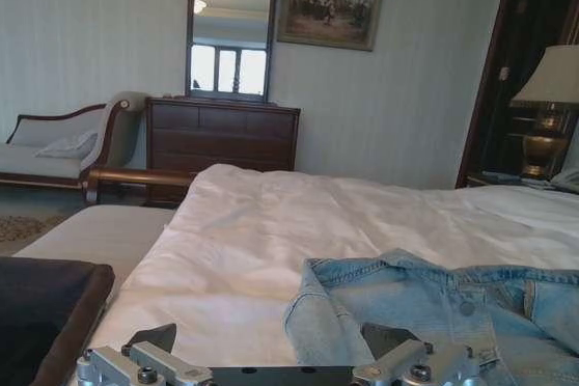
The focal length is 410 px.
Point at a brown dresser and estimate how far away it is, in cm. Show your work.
Position in the image: (195, 134)
Edges: (147, 134), (296, 134)
Size in pixels = 296 − 147 = 149 px
Actual size ≈ 114.2 cm
Distance = focal length × actual size / size in pixels = 410 × 114.2 / 149 = 314.2 cm
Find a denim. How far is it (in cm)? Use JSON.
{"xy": [411, 297], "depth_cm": 48.3}
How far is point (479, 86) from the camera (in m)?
3.513
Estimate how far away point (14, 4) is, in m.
3.291
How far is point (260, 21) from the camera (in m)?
3.335
